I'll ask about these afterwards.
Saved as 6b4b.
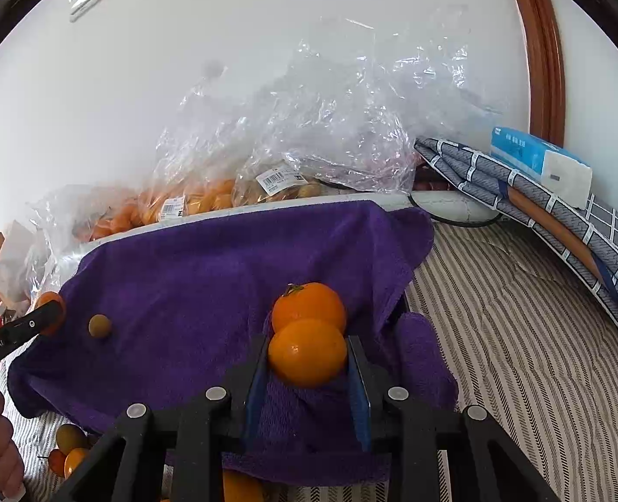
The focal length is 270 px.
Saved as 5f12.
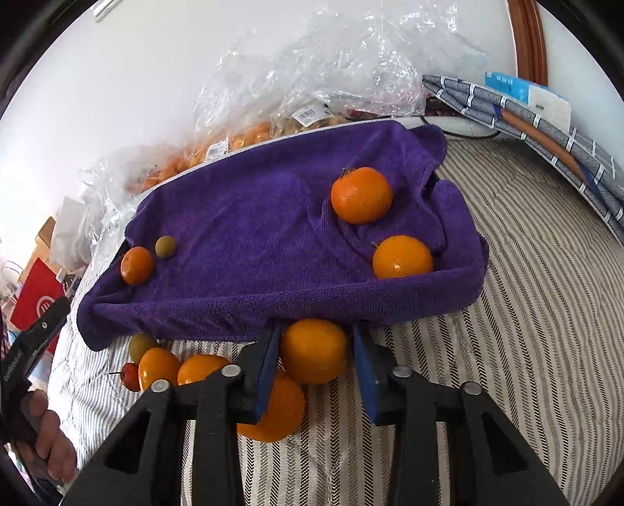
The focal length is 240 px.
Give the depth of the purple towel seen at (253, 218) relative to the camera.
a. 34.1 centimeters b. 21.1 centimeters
b. 21.1 centimeters

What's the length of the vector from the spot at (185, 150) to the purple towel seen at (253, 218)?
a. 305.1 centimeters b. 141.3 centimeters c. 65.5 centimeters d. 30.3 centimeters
d. 30.3 centimeters

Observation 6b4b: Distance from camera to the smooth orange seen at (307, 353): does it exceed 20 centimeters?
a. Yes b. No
b. No

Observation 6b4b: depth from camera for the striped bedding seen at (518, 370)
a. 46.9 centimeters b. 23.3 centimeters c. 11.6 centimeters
c. 11.6 centimeters

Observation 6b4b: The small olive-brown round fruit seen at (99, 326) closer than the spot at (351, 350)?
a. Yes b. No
b. No

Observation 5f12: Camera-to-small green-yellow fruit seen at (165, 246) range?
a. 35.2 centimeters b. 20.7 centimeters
b. 20.7 centimeters

